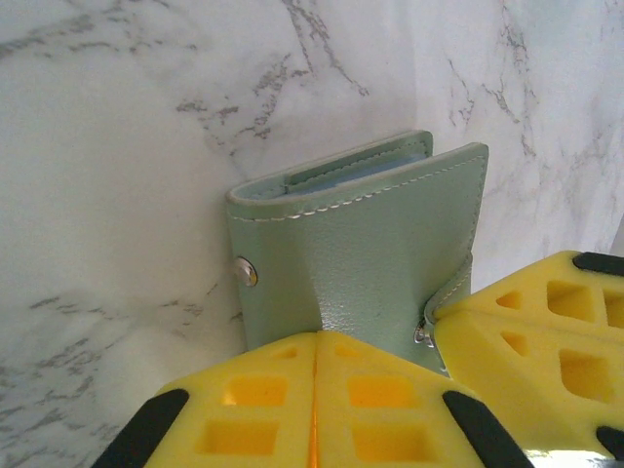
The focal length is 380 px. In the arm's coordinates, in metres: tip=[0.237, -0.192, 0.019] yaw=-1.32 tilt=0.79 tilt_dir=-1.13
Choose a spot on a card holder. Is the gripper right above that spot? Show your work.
Card holder: pixel (347, 239)
Where the gripper would land: (282, 329)
Error right in the picture ≈ 0.004 m
Error up in the picture ≈ 0.031 m
Picture right, in the arm's axes = (cos(yaw), sin(yaw)) = (cos(-1.32), sin(-1.32)) = (0.248, -0.969)
Picture up, in the arm's axes = (-sin(yaw), cos(yaw)) = (0.969, 0.248)
Move = error right * picture right + error up * picture up = 0.004 * (0.248, -0.969) + 0.031 * (0.969, 0.248) = (0.031, 0.004) m
Target = tip + move = (0.237, -0.192) + (0.031, 0.004) = (0.268, -0.188) m
Distance to move = sqrt(0.031^2 + 0.004^2) = 0.031 m
Lined up (within 0.02 m)? 0.031 >= 0.02, so no
